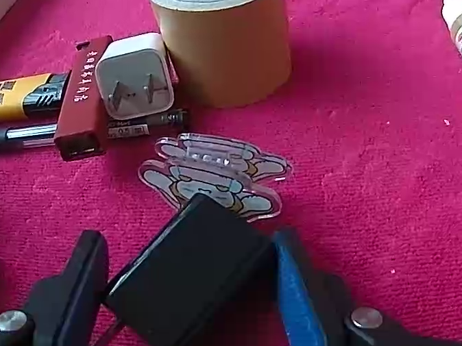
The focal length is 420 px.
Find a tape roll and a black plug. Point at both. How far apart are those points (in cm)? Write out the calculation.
Tape roll: pixel (220, 7), depth ≈ 13.6 cm
Black plug: pixel (171, 292), depth ≈ 10.3 cm
Gap across the image ≈ 8.3 cm
Depth gap = 13.6 - 10.3 = 3.3 cm
Straight-line distance = sqrt(gap across the image^2 + depth gap^2) = sqrt(8.3^2 + 3.3^2) = 8.9 cm
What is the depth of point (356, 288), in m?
0.11
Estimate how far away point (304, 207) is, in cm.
13.3
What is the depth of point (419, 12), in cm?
18.2
